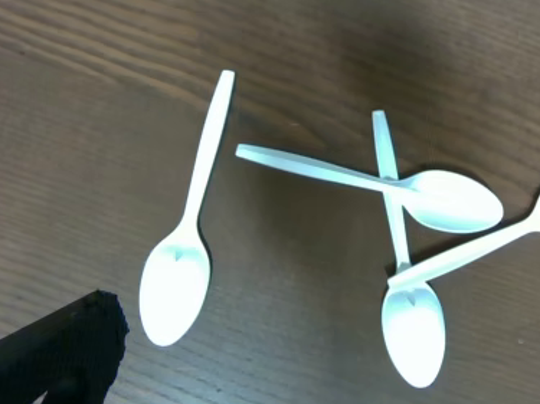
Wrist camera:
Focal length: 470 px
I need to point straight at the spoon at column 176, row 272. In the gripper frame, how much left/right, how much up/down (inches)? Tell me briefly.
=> Shift 3.6 inches to the left and 4.1 inches down.
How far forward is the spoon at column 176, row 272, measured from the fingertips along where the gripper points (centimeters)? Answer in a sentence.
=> The spoon at column 176, row 272 lies ahead of the gripper tips, along the gripper axis, by 13.7 centimeters.
